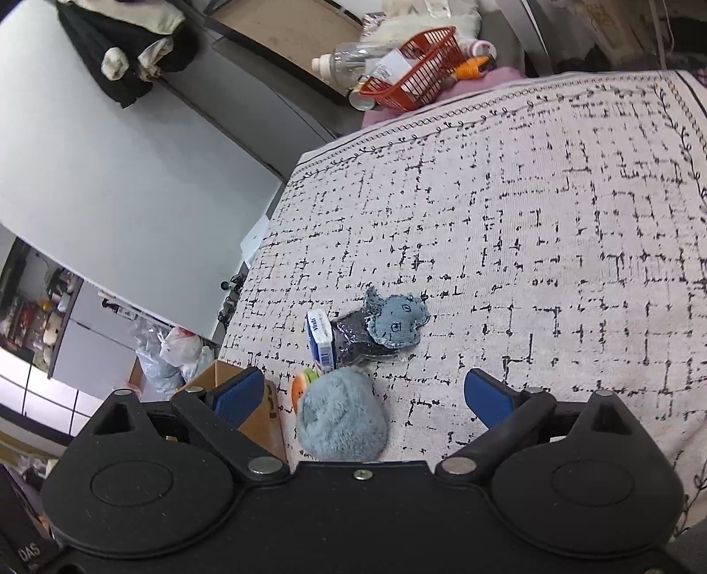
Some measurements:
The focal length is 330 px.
depth reading for the fluffy plush located at [340, 415]: 10.1 in.
Distance (the fluffy plush located at [340, 415], point [365, 160]): 15.5 in.
point [510, 169] camera distance: 12.6 in.
distance camera to point [365, 160]: 19.6 in.
how much farther point [195, 150] is than point [299, 393]: 37.8 in.
point [151, 237] camera range: 46.7 in.
distance point [450, 160] to point [151, 237]: 50.7 in.
measured depth of point [513, 109]: 13.7 in.
